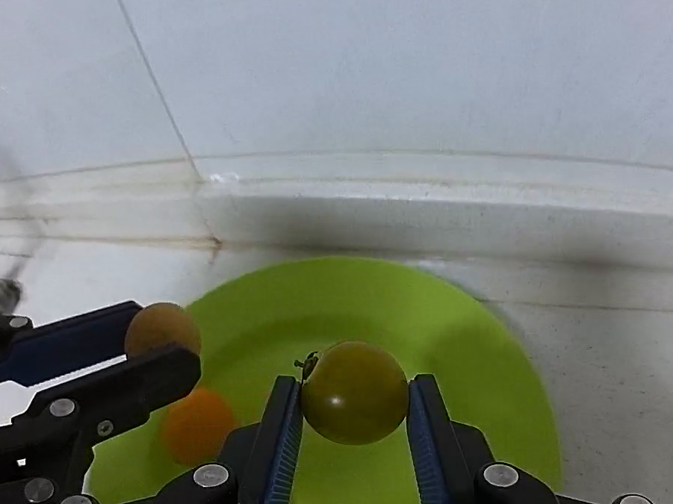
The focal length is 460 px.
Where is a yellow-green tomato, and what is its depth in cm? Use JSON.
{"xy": [353, 396], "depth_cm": 10.9}
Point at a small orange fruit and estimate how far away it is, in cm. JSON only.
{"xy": [196, 427], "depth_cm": 18.6}
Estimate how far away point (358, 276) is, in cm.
23.9
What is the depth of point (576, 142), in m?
0.201
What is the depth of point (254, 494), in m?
0.071
